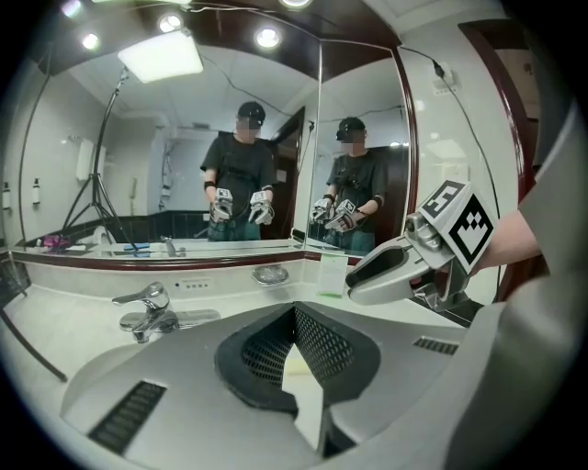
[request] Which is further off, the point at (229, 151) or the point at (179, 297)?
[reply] The point at (229, 151).
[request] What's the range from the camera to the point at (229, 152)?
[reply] ~812 mm.
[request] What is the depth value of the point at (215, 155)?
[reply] ~800 mm.
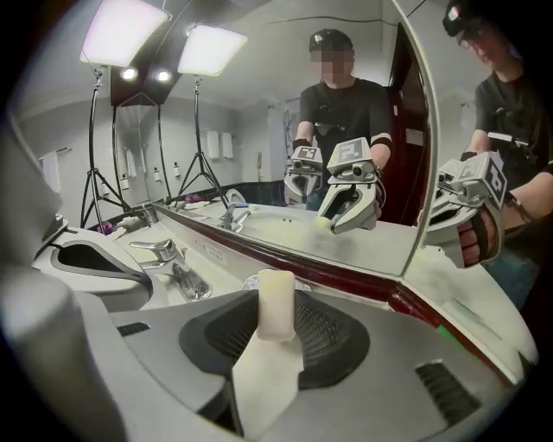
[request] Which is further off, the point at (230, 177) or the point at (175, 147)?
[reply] The point at (230, 177).
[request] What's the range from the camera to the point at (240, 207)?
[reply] ~923 mm.
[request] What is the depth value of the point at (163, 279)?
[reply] ~290 mm.
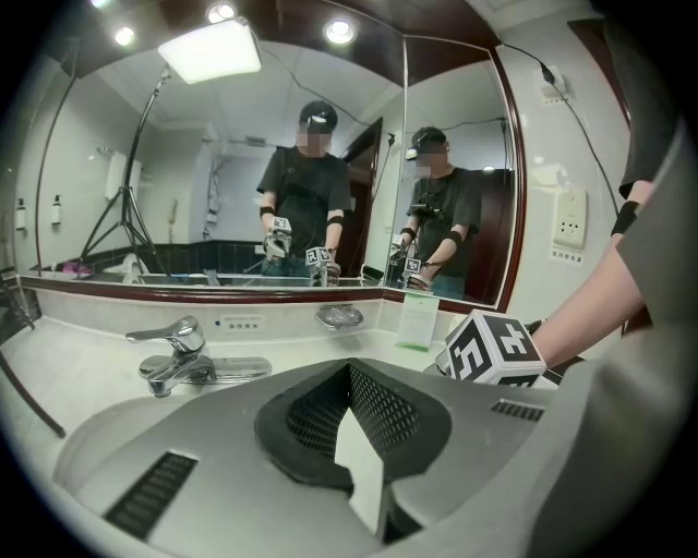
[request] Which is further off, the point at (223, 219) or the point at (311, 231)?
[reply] The point at (223, 219).
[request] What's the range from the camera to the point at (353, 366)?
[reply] ~97 mm.
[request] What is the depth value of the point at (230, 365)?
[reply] ~260 mm.
